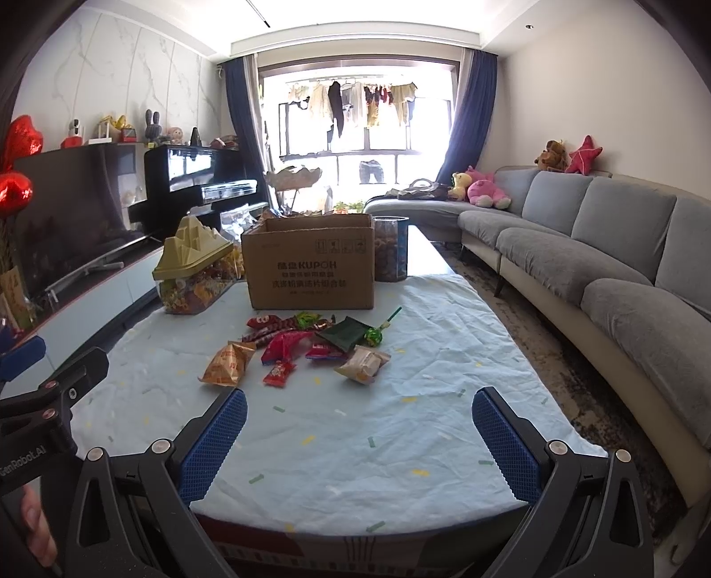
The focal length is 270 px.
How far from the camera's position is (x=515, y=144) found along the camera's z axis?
2.259m

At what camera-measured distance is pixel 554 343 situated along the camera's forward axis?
3.203ft

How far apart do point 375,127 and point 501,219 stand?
8.572 feet

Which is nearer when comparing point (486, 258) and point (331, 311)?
point (331, 311)

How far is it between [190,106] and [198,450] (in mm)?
3103

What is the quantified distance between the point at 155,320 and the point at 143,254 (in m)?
1.228

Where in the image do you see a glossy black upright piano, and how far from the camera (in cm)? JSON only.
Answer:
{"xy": [194, 178], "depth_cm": 189.2}

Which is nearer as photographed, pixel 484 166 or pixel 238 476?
pixel 238 476

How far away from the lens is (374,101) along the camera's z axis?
3002 mm

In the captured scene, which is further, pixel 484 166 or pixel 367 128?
pixel 367 128

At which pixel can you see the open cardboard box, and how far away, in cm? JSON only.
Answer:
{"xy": [311, 270], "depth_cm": 46.4}

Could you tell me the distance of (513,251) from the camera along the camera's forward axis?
1132mm

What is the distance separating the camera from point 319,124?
10.701ft

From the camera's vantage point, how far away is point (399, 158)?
13.083ft

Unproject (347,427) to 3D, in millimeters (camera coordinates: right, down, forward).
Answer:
(-8, 139, 251)

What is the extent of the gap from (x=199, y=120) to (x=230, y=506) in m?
3.194

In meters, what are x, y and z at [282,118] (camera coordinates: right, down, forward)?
(-1.195, -2.828, 3.795)

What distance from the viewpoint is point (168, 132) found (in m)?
1.617

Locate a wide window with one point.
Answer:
(355, 120)

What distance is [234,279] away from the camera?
644 millimetres

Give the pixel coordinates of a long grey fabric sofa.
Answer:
[591, 249]
